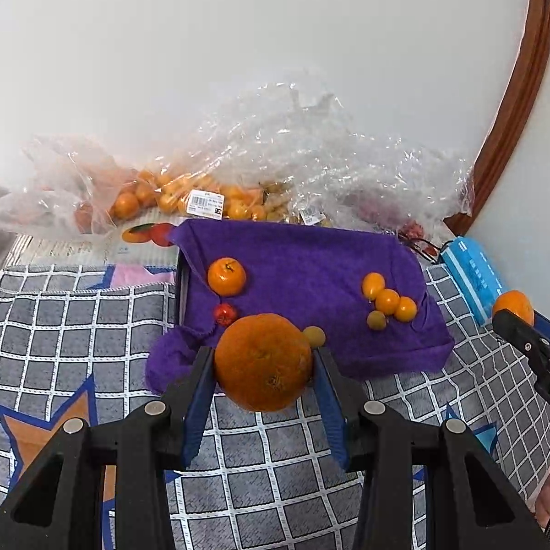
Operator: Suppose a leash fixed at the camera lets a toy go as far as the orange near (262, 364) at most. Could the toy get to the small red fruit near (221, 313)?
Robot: No
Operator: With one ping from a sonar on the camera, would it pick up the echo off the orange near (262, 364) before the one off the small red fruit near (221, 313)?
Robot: Yes
